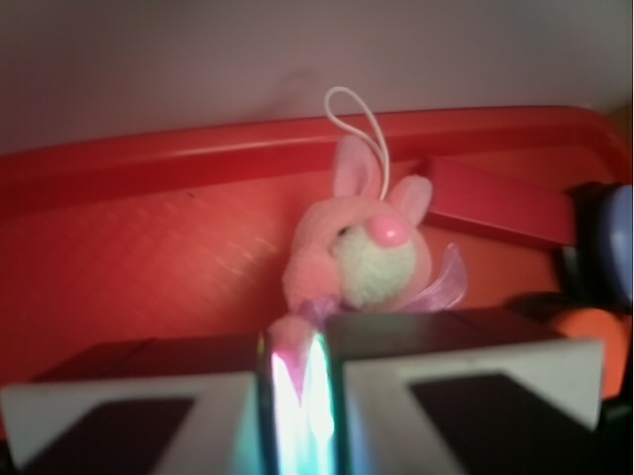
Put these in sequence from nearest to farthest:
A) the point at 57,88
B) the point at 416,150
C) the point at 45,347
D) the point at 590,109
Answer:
the point at 57,88, the point at 45,347, the point at 416,150, the point at 590,109

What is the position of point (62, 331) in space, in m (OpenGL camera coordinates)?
(-0.085, -0.032, -0.111)

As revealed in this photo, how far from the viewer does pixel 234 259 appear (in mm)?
131

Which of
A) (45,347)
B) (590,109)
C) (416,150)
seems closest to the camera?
(45,347)

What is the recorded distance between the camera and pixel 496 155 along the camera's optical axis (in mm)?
171

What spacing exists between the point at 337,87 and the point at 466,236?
9.6 centimetres

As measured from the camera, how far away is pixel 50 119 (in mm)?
95

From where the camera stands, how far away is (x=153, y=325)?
120mm

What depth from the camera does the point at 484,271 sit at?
0.525 ft

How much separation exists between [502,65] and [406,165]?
0.187ft

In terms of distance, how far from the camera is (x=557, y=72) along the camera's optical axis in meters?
0.142

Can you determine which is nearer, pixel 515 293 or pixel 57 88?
pixel 57 88

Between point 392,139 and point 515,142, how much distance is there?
0.082 m

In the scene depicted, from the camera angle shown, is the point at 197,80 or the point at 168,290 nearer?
the point at 197,80

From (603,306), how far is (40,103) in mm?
259

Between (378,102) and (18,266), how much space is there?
0.152 metres

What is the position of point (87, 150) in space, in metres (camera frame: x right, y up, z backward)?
(-0.074, 0.032, -0.109)

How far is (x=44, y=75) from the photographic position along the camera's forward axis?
0.080 m

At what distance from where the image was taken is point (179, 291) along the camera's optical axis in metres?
0.124

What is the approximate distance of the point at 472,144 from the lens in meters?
0.161

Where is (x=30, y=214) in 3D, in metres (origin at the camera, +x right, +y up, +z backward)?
(-0.100, 0.010, -0.113)

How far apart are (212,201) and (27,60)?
0.074m

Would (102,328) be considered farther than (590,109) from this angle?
No
